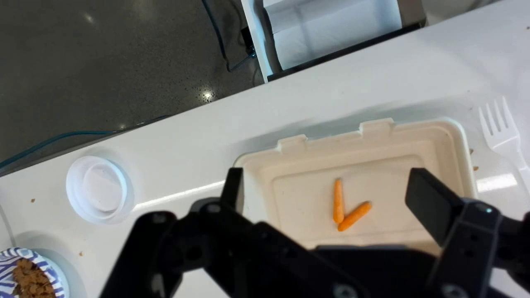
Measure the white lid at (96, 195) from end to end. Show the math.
Real size ≈ 9.4 cm
Edges: (96, 157), (96, 222)
Size in the image = 222 - 157 = 65 px
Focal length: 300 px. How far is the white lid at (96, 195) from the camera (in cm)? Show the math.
Depth = focal length · real size / size in the image = 300 · 9.4 / 65 = 43.4 cm
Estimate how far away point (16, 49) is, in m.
1.657
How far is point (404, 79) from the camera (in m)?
0.307
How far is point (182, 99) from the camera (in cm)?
140.8
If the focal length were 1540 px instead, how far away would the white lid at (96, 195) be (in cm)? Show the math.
Depth = focal length · real size / size in the image = 1540 · 9.4 / 65 = 222.7 cm
